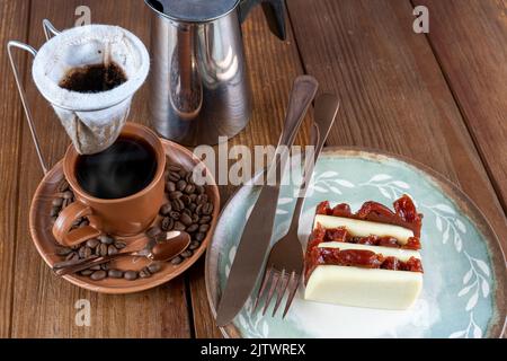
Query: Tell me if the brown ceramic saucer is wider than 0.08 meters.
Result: yes
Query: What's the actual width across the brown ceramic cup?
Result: 0.077 meters
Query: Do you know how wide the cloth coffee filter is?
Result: 0.072 meters
